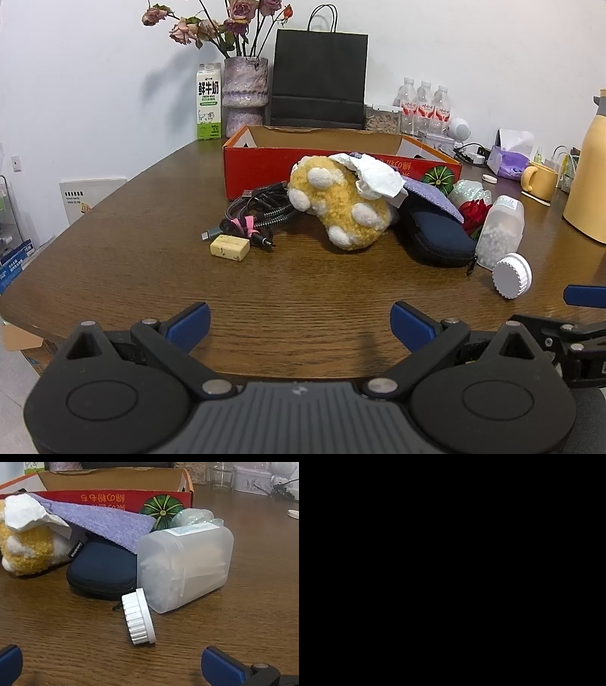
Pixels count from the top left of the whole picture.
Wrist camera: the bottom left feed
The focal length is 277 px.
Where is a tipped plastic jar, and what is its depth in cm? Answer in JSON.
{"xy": [185, 567], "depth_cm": 21.7}
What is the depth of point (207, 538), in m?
0.226
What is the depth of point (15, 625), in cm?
23.3
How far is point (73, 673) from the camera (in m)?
0.187
